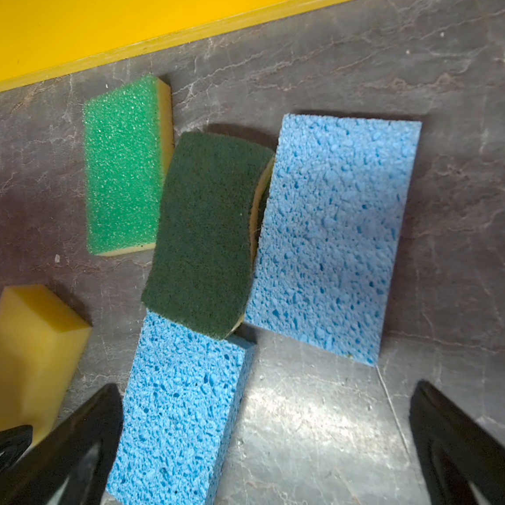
Prompt: Trading the positions of the green sponge at (221, 168) and the blue sponge at (344, 160), which of them, the green sponge at (221, 168) or the blue sponge at (344, 160), moves to the left?
Response: the blue sponge

Prompt: If crop_x is updated from the blue sponge at (344, 160)'s center x to the green sponge at (221, 168)'s center x, does the crop move toward the left or right?
Response: left

